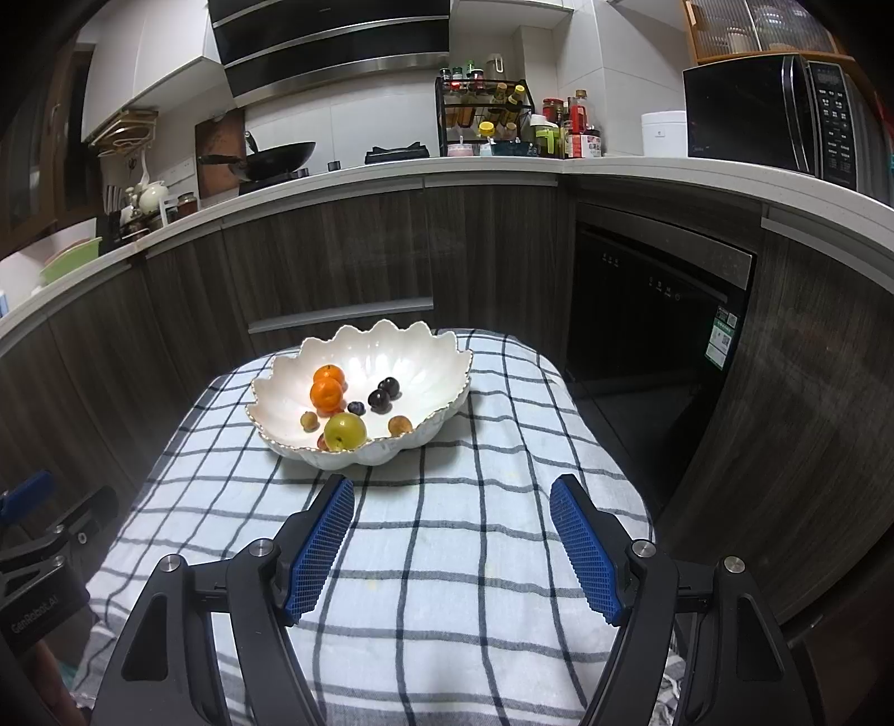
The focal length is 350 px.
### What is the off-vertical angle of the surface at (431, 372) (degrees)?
47

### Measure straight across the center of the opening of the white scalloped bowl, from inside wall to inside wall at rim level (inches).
10.6

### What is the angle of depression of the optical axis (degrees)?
29

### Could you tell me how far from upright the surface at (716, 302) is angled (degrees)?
1

